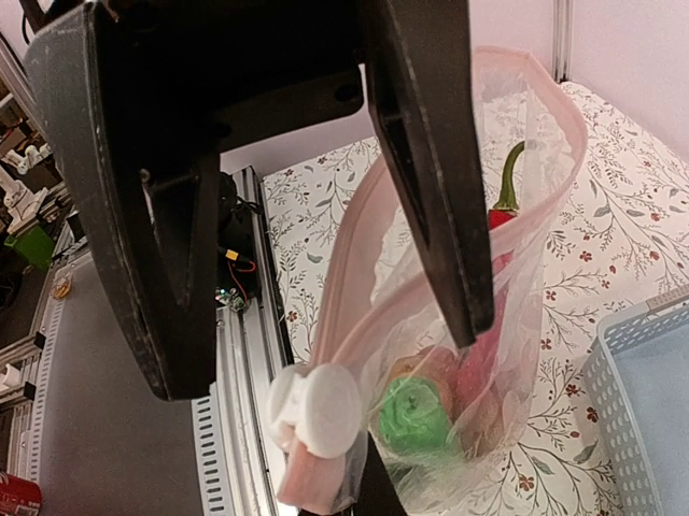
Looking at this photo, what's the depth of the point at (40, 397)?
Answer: 0.459 meters
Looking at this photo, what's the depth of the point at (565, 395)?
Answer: 0.304 meters
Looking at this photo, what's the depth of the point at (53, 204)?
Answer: 0.900 meters
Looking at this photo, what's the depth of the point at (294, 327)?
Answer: 0.438 meters
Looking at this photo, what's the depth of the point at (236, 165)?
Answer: 0.686 meters
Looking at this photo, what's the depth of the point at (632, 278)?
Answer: 0.352 meters
